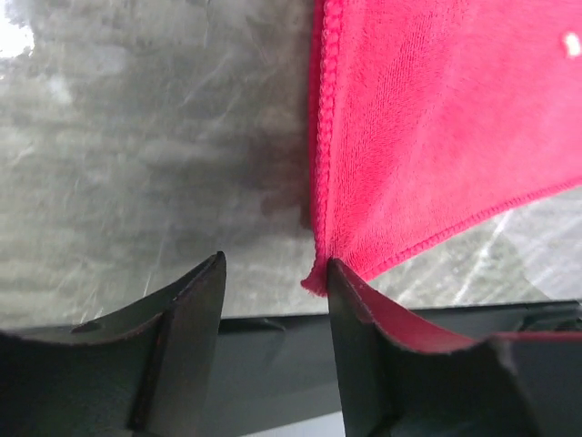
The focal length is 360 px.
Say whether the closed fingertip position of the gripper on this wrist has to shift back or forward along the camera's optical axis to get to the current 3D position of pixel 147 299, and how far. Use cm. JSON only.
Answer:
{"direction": "back", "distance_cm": 5.5}

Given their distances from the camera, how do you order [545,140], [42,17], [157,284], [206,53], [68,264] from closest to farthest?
1. [42,17]
2. [206,53]
3. [68,264]
4. [157,284]
5. [545,140]

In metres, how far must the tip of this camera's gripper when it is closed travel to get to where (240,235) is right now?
0.025

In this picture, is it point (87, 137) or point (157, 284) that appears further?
point (157, 284)

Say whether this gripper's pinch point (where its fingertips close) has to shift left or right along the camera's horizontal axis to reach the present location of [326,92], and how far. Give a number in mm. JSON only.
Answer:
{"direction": "right", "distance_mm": 19}

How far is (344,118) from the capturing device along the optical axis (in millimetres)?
141

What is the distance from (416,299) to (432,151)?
13.6cm

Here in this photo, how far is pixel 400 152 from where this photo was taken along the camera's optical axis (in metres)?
0.161

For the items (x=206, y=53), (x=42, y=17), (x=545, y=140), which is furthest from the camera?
(x=545, y=140)

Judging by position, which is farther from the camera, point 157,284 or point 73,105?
point 157,284

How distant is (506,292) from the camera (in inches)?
12.69

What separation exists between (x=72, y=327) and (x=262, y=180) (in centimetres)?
10.7

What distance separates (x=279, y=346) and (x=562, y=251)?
274 millimetres

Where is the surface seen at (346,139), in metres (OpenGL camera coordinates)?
(0.023, 0.033, -0.147)

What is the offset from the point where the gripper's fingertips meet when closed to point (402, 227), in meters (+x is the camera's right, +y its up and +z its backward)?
(0.066, 0.014, -0.040)

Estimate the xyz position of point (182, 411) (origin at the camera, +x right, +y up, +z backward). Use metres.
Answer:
(-0.028, -0.049, -0.092)

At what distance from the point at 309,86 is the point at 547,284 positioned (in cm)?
35.3

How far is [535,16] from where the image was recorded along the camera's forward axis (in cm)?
14.6

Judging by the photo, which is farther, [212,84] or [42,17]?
[212,84]

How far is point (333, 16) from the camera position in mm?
116

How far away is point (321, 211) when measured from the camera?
0.156 meters

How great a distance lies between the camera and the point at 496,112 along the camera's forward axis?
0.170 metres

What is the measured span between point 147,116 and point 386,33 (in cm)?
9.0

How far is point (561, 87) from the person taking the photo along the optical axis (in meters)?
0.175

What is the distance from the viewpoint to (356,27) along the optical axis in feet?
0.405

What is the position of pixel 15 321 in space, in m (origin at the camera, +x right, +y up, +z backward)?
(-0.113, -0.042, -0.146)

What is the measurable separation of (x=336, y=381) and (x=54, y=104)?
265 millimetres
